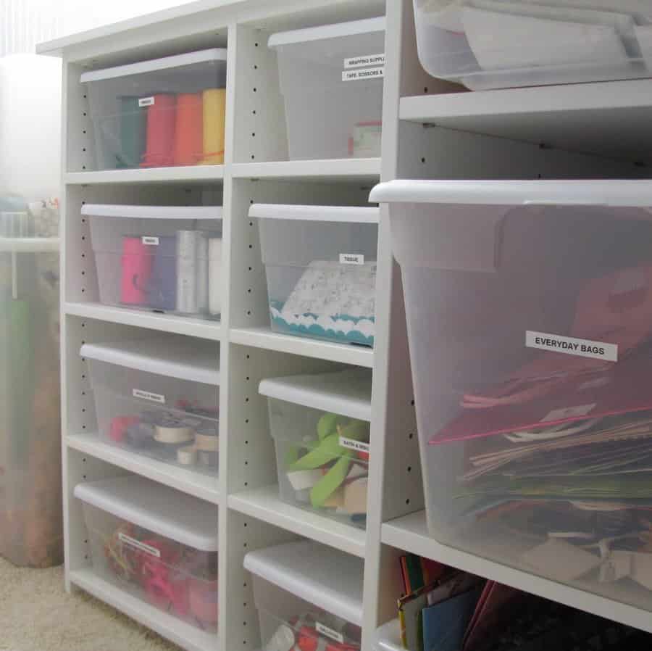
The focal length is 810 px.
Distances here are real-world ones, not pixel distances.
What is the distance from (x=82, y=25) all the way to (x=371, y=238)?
135 cm

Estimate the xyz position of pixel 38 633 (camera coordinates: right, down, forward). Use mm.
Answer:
(-573, 614, 1623)

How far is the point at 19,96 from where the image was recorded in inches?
74.7

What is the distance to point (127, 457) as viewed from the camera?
64.5 inches

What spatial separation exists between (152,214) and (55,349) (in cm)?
56

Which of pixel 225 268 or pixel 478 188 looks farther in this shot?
pixel 225 268

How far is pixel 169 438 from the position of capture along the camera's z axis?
1.60 meters

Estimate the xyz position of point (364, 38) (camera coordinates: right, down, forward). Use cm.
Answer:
(6, -43, 122)

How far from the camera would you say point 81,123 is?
1738 millimetres

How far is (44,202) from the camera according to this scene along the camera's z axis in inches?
75.5

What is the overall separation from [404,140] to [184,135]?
757mm

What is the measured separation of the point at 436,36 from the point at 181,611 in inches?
49.0

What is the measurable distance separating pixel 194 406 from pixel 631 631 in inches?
35.4

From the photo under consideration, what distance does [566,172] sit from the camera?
3.54 ft

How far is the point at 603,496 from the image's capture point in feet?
2.34

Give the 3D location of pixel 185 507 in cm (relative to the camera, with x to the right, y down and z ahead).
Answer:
(-29, 37, 167)

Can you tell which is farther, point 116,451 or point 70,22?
point 70,22

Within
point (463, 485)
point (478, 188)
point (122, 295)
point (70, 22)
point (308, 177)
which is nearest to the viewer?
point (478, 188)

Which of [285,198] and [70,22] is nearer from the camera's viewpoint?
[285,198]

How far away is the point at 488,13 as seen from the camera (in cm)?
69

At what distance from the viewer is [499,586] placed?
2.88 feet

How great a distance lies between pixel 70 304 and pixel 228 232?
0.52 meters

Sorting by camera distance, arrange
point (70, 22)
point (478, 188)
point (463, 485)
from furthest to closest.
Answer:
point (70, 22), point (463, 485), point (478, 188)
